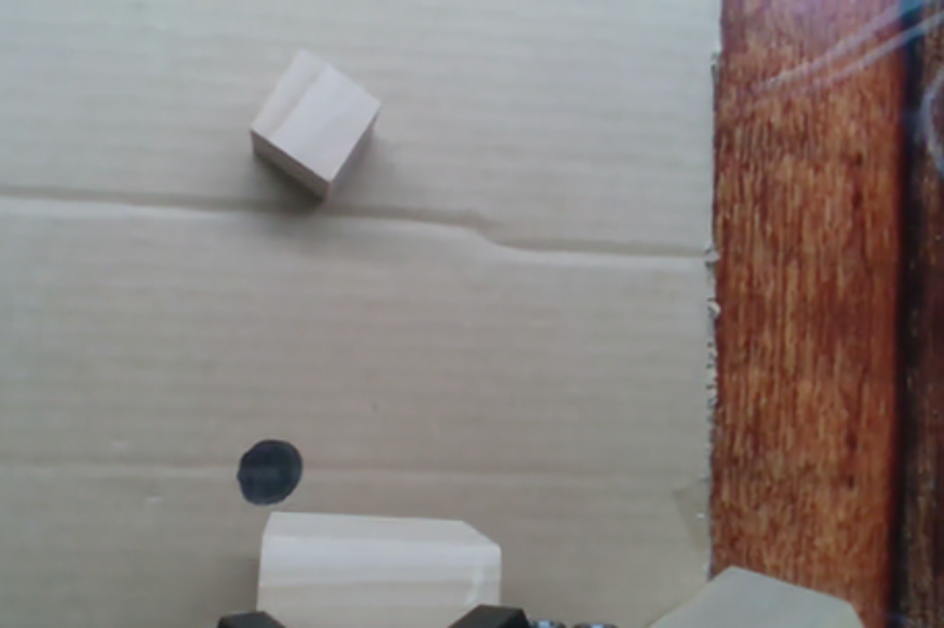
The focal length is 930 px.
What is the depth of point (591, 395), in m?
0.33
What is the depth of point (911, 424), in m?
0.35
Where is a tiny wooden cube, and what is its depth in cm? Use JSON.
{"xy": [312, 122], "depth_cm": 28.7}
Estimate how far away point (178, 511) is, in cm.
31.1
